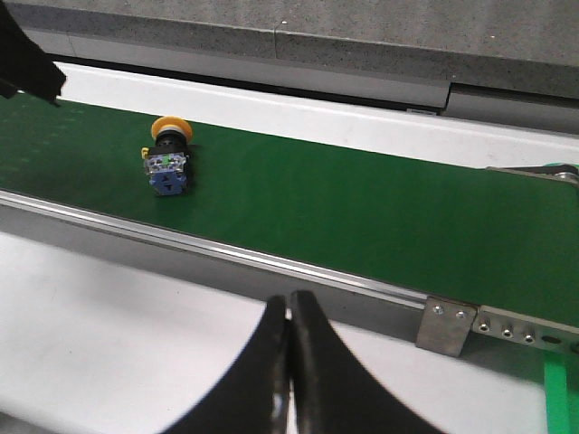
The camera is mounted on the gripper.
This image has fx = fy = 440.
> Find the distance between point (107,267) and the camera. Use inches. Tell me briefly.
Looks like 16.6 in.
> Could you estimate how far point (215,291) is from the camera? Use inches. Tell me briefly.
It's 15.7 in away.
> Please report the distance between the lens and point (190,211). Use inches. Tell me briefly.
Its depth is about 14.8 in.
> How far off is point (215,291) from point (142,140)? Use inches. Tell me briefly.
I get 6.7 in.
